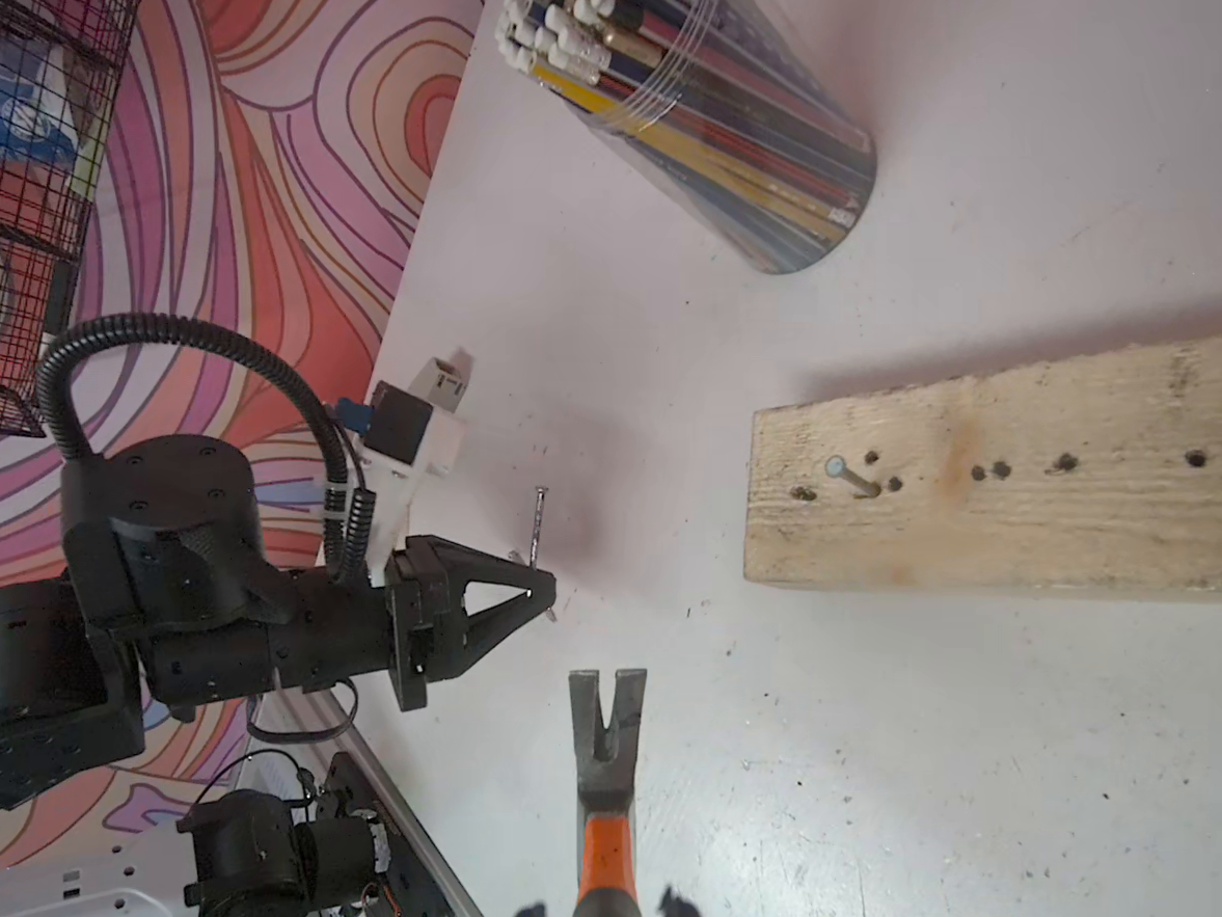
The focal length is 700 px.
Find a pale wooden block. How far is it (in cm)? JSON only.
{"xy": [1051, 486], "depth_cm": 25.5}
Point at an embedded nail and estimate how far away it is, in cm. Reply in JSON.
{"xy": [844, 473], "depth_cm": 29.7}
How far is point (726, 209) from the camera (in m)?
0.347
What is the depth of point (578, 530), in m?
0.480
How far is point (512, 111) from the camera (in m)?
0.611
